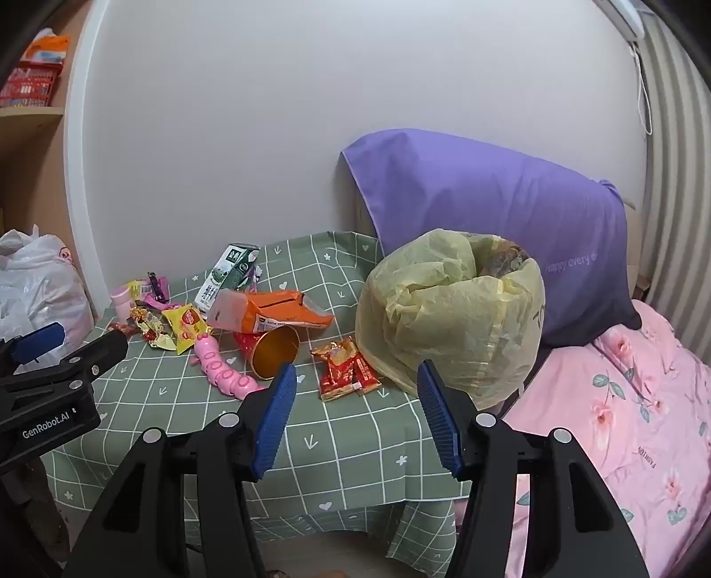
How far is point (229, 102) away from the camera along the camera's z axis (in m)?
0.38

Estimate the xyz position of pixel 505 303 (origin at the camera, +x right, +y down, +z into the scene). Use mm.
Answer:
(137, 4, 224)

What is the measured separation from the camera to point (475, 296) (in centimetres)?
23.3

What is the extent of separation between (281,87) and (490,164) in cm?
44.6

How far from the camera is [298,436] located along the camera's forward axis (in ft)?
0.83

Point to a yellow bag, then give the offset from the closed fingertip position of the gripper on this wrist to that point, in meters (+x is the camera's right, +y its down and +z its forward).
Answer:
[449, 311], offset (0.084, -0.025, 0.109)

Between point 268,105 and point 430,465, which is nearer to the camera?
point 430,465

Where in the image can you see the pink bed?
(622,400)

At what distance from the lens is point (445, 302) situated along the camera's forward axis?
24.2 centimetres

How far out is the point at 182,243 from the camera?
0.48 metres

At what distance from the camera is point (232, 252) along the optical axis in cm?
48.1

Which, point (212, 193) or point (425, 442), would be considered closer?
point (425, 442)

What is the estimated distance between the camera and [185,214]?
1.504 ft

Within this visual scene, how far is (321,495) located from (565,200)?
2.668 ft

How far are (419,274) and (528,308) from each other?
0.12m

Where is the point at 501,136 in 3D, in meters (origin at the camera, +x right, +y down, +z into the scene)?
(0.378, -0.424, 0.549)

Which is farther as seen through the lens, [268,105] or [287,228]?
[287,228]

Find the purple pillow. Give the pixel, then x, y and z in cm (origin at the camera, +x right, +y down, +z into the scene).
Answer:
[489, 210], at (25.4, -16.9, 45.9)

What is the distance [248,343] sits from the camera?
12.39 inches

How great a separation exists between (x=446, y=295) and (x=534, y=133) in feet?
2.37
